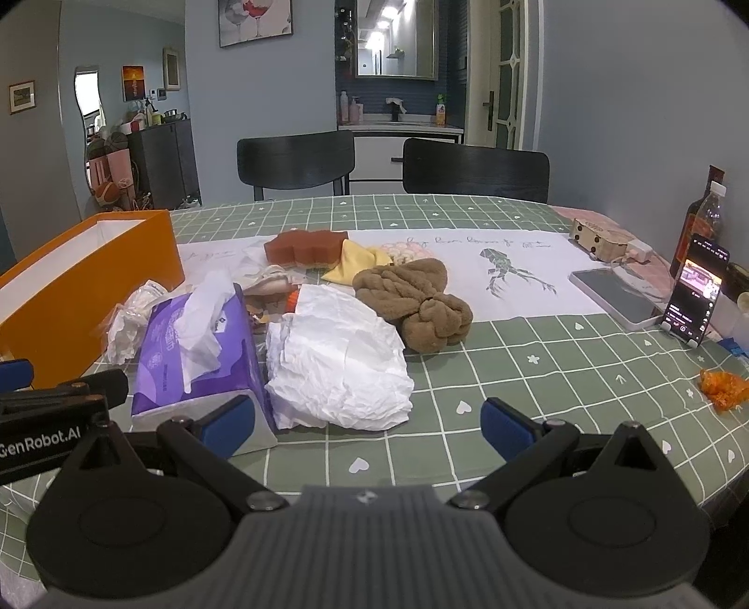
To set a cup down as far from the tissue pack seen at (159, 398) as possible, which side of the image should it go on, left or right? Right.
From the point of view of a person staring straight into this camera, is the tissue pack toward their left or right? Right.
